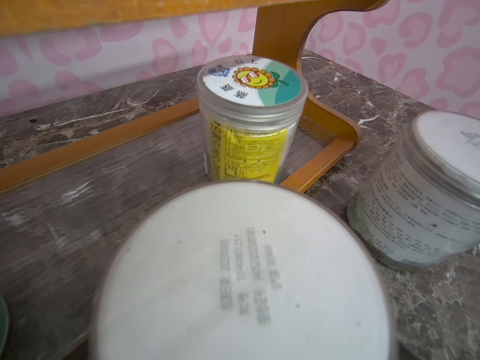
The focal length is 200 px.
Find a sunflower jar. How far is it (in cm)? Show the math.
Pixel: (252, 91)
Edge pixels: (202, 117), (299, 119)
Size in pixels = √((299 - 202)² + (119 - 117)²) = 97 px
Physical size ≈ 7.1 cm
Depth = focal length × physical size / size in pixels = 200 × 7.1 / 97 = 14.6 cm
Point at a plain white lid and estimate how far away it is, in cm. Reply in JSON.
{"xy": [160, 316], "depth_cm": 5.3}
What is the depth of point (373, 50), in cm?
48.8
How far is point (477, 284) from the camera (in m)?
0.177
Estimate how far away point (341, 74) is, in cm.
42.9
